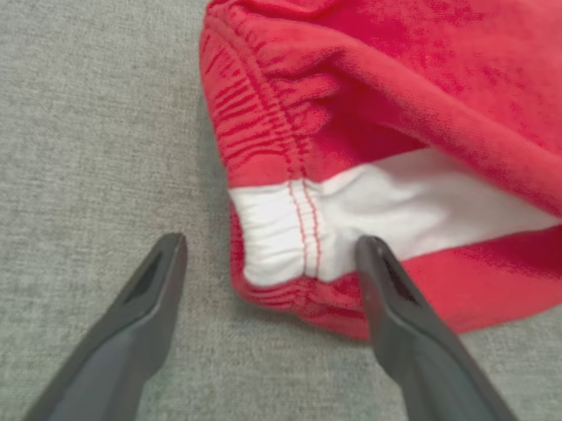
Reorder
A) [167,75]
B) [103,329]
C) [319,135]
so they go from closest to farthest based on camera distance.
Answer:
[103,329], [319,135], [167,75]

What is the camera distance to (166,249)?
9.0 centimetres

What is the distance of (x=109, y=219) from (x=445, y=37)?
0.334 feet

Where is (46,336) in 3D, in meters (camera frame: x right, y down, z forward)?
(-0.052, 0.028, 0.090)

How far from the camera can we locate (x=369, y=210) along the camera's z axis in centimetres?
10.7

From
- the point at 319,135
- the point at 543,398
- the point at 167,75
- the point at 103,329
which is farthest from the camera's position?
the point at 167,75

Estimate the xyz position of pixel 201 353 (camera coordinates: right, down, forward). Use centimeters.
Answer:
(-1.9, 3.4, 9.9)

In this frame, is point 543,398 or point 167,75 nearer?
point 543,398

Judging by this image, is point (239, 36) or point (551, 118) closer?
point (239, 36)

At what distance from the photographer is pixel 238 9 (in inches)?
4.21

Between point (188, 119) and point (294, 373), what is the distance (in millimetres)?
84

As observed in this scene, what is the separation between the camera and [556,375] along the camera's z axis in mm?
128

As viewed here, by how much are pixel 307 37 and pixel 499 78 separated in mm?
61

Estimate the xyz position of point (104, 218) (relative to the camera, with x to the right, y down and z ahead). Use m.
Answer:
(-0.046, 0.002, 0.109)

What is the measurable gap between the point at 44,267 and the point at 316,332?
6.9cm

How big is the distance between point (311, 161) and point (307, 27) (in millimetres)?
33

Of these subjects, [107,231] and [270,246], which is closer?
[270,246]

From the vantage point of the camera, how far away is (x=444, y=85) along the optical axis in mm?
115

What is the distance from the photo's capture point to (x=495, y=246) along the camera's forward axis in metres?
0.129

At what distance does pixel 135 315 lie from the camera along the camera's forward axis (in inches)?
2.84

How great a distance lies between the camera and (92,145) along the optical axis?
0.395 ft

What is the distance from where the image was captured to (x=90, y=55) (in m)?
0.141

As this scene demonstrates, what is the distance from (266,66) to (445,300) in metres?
0.078
